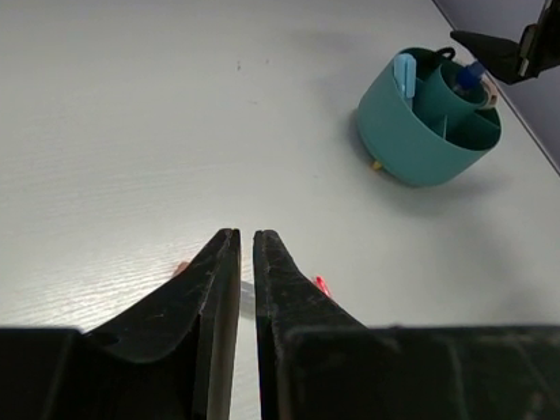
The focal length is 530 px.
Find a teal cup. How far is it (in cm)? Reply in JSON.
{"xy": [427, 142], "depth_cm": 54.2}
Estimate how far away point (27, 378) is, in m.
0.033
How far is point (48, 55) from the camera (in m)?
0.502
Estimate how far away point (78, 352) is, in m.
0.039
